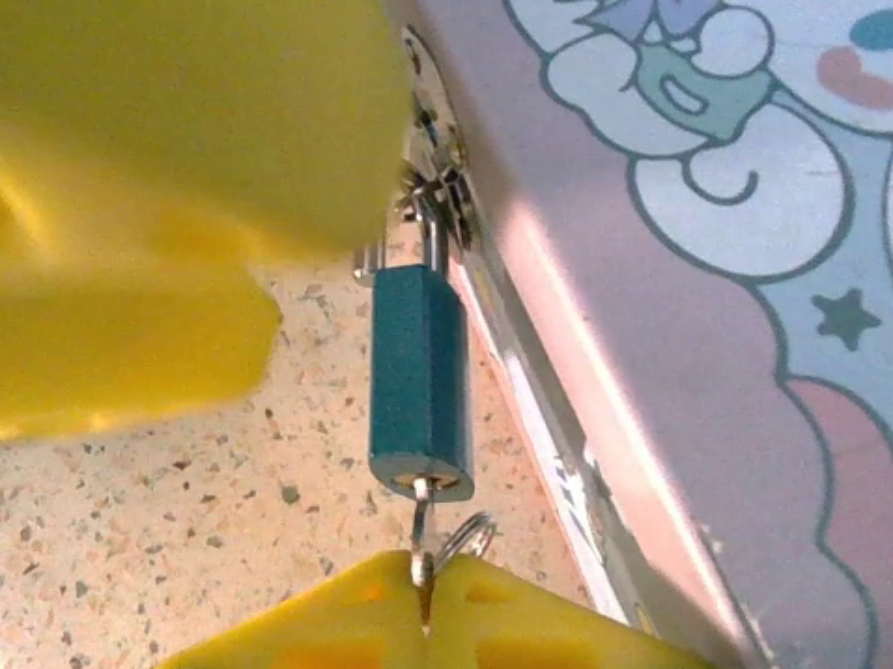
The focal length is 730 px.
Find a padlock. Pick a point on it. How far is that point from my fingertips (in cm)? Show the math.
Where the fingertips would meet: pixel (428, 595), depth ≈ 9.3 cm
Padlock: pixel (419, 382), depth ≈ 8.5 cm
Forward = object depth − fingertip depth = 8.5 − 9.3 = -0.8 cm
Right of the fingertips ≈ -0.1 cm
Down from the fingertips ≈ -2.8 cm
Distance = √(forward² + right² + down²) = √((-0.8)² + (-0.1)² + (-2.8)²) = 2.9 cm
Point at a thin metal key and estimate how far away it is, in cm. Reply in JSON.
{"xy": [423, 537], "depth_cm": 9.0}
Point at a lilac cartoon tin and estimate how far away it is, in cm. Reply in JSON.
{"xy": [787, 241], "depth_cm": 6.9}
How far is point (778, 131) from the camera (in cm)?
7.5
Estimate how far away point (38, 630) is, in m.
0.132
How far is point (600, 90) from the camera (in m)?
0.080
